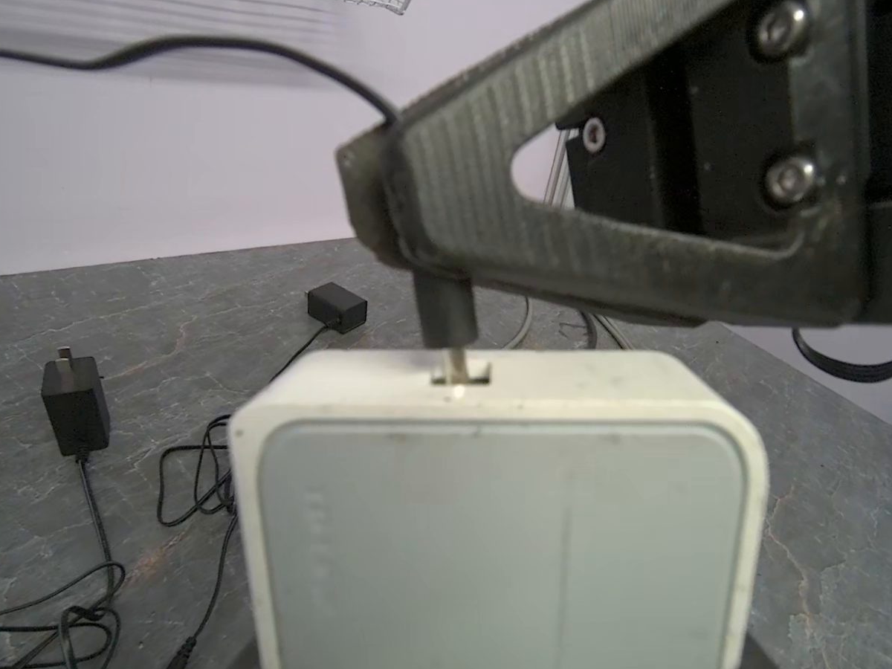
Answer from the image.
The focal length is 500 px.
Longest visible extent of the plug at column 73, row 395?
Approximately 67 mm.
